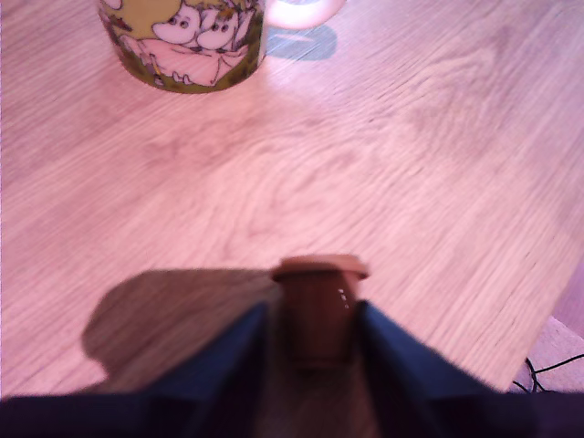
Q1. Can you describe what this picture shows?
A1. A dark gripper is at a small brown flanged object above a wood-grain table, with a cartoon-decorated mug farther back.

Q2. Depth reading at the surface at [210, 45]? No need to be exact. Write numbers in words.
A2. sixteen centimetres

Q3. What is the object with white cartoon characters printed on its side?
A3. A mug

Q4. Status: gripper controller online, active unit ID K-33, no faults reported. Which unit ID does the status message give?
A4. The active unit ID is K-33.

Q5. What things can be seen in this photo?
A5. Mug, small brown object, gripper, table, black cables

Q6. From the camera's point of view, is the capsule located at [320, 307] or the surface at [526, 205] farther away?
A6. the surface at [526, 205]

